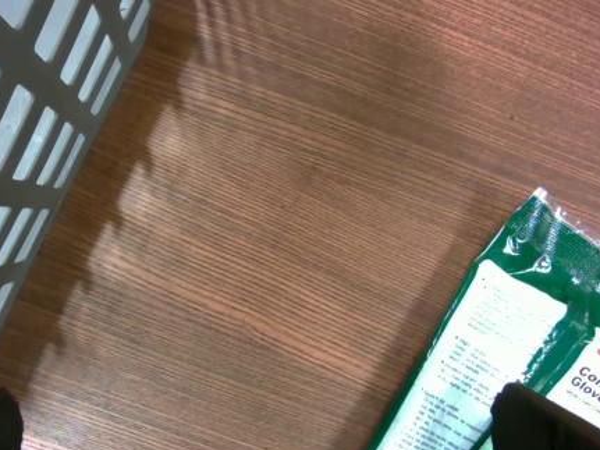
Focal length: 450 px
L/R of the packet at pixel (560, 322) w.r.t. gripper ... right
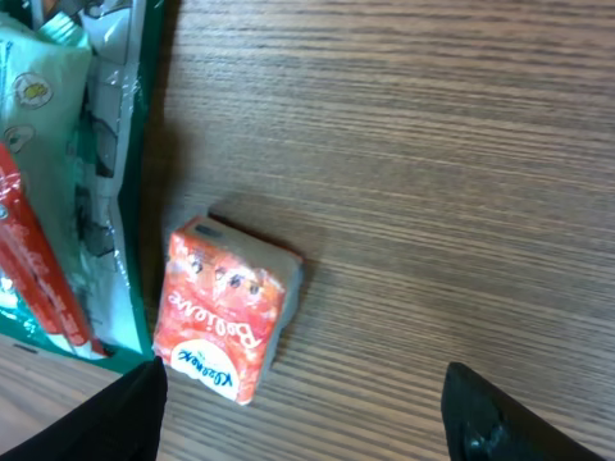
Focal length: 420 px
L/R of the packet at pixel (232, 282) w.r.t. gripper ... left
